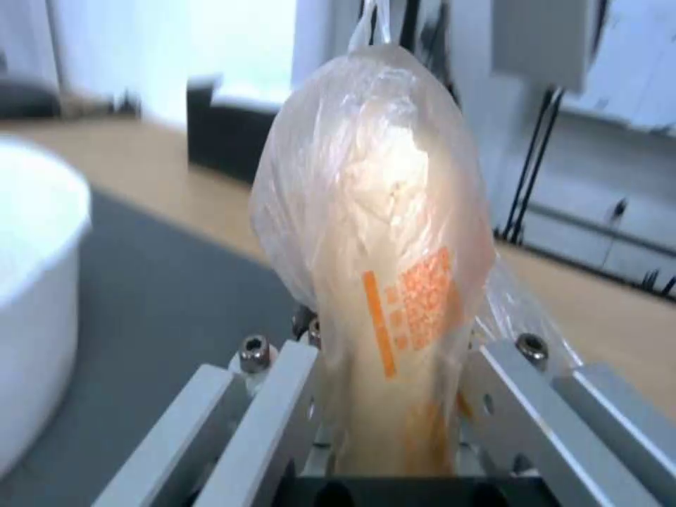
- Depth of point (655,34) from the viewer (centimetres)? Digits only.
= 193.6
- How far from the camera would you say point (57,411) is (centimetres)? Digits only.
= 22.4
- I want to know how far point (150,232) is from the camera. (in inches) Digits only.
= 15.4
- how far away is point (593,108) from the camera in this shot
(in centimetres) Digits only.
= 208.8
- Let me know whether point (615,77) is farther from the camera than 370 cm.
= No
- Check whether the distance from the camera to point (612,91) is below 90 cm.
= No
